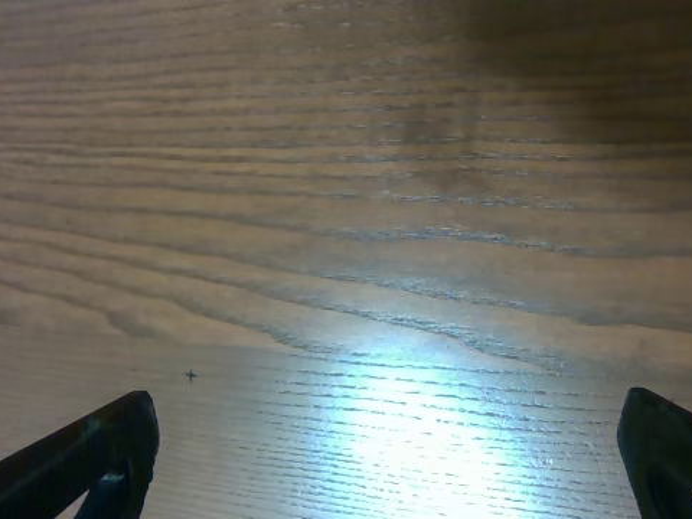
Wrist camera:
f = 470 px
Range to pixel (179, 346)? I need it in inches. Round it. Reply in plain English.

Maybe 9 in.

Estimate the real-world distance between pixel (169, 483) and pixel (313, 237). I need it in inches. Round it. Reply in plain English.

The distance is about 6 in.

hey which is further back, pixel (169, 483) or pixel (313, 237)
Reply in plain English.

The more distant is pixel (169, 483).

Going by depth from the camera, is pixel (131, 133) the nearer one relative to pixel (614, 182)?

no

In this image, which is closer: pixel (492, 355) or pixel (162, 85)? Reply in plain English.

That would be pixel (492, 355).

